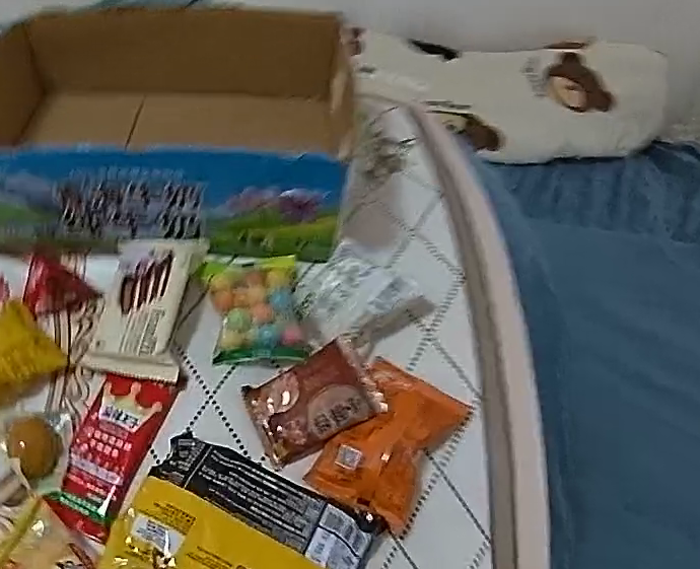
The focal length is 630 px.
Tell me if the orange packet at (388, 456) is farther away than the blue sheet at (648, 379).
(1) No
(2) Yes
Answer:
(1) No
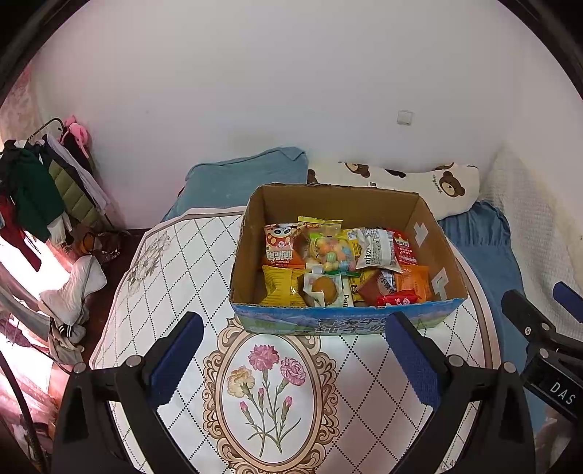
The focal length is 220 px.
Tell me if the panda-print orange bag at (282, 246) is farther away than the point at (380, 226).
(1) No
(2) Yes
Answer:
(1) No
